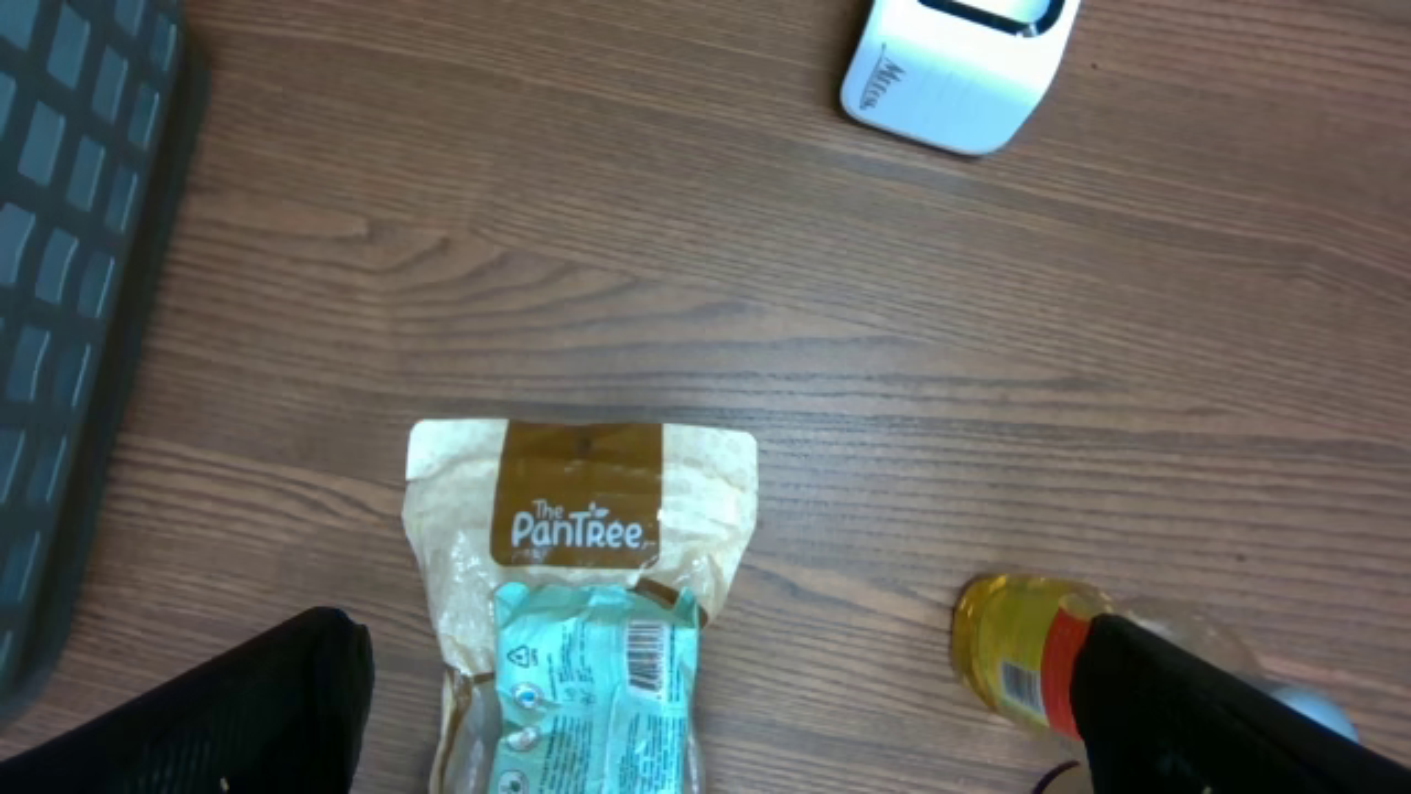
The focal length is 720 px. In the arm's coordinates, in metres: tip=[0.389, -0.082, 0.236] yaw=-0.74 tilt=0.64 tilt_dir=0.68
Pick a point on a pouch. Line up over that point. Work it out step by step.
Pouch: pixel (578, 596)
Where the gripper would land: (647, 565)
Error right in the picture: about -0.027 m
Error up in the picture: about -0.011 m
Picture right, in the arm's axes = (cos(yaw), sin(yaw)) = (cos(-0.74), sin(-0.74)) = (0.738, -0.674)
Picture up, in the arm's axes = (-sin(yaw), cos(yaw)) = (0.674, 0.738)
Move = error right * picture right + error up * picture up = -0.027 * (0.738, -0.674) + (-0.011) * (0.674, 0.738) = (-0.027, 0.010) m
New position = tip + move = (0.389, -0.082) + (-0.027, 0.010) = (0.362, -0.072) m
Distance to move = sqrt((-0.027)^2 + 0.010^2) = 0.029 m
Lined up before moving (within 0.02 m)? 0.029 >= 0.02, so no
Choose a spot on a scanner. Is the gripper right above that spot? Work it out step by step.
Scanner: pixel (960, 65)
Where the gripper would land: (647, 565)
Error right in the picture: about 0.135 m
Error up in the picture: about 0.223 m
Picture right, in the arm's axes = (cos(yaw), sin(yaw)) = (cos(-0.74), sin(-0.74)) = (0.738, -0.674)
Picture up, in the arm's axes = (-sin(yaw), cos(yaw)) = (0.674, 0.738)
Move = error right * picture right + error up * picture up = 0.135 * (0.738, -0.674) + 0.223 * (0.674, 0.738) = (0.250, 0.074) m
New position = tip + move = (0.389, -0.082) + (0.250, 0.074) = (0.639, -0.008) m
Distance to move = sqrt(0.250^2 + 0.074^2) = 0.261 m
Lined up (within 0.02 m)? 0.261 >= 0.02, so no
